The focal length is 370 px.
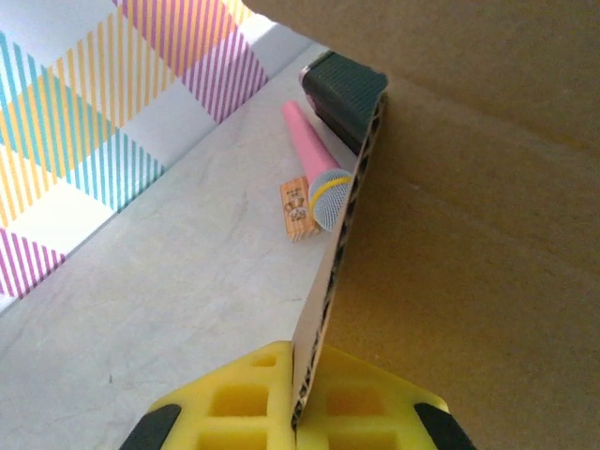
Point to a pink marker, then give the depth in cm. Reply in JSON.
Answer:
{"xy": [308, 155], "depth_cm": 35.1}

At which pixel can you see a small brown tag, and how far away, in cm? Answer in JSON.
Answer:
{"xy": [295, 207], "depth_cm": 35.2}

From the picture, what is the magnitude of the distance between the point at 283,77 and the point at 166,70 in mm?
141

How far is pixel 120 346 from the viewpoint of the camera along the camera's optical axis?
0.381 m

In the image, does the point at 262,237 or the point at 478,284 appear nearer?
the point at 478,284

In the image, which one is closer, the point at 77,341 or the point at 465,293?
the point at 465,293

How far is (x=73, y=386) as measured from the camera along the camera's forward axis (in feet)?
1.251

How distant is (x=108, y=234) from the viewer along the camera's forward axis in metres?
0.462

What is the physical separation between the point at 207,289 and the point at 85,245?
0.212 meters

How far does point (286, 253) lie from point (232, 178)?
0.404 ft

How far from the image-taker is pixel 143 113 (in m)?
0.415

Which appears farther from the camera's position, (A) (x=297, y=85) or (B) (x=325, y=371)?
(A) (x=297, y=85)

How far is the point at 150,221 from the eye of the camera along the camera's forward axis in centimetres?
44.2

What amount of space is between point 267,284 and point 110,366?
189 mm

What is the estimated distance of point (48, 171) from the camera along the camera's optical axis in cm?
40.1

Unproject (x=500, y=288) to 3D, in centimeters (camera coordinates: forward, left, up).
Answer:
(8.6, -4.8, -1.5)

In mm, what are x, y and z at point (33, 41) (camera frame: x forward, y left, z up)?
(323, 232, 163)

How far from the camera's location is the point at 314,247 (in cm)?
34.3

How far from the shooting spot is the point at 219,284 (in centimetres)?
36.5
